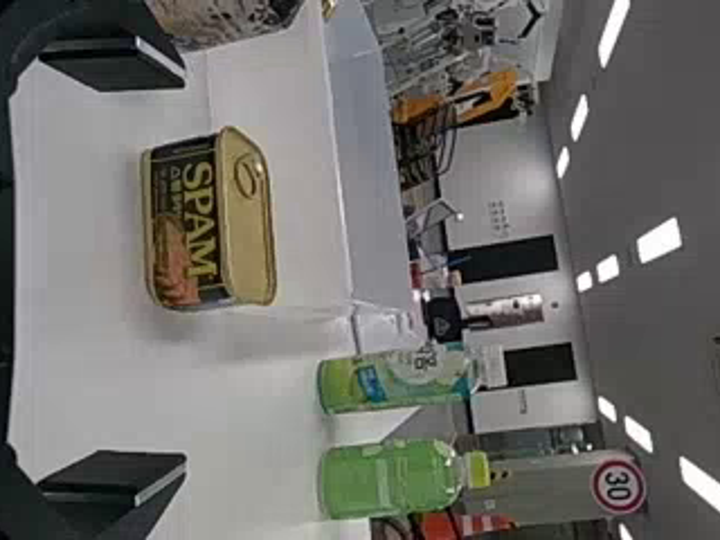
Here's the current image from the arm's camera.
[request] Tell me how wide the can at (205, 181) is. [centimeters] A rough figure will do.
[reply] 7
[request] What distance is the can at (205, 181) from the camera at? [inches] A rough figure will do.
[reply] 10
